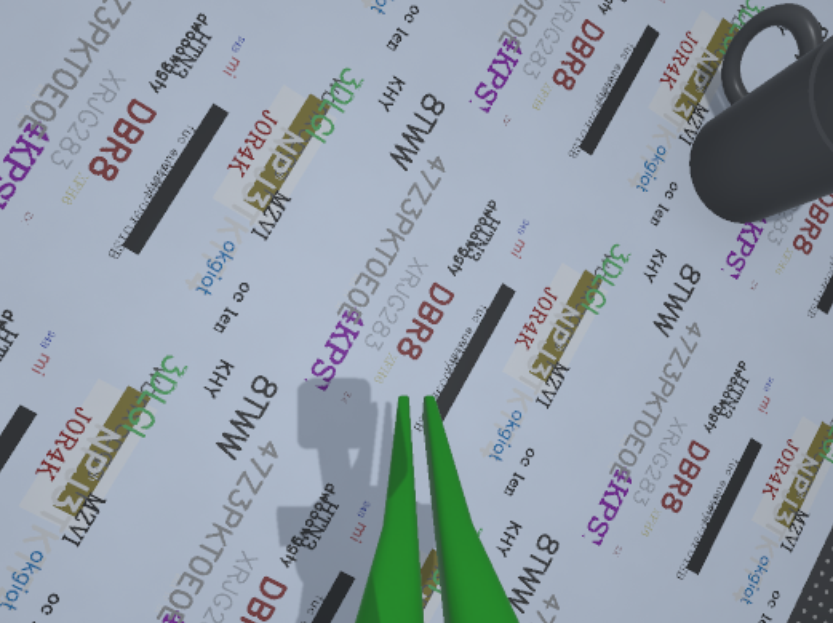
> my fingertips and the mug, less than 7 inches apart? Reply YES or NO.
NO.
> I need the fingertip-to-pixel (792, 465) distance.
13.1 inches.
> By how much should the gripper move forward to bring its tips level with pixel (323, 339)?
4.9 inches.
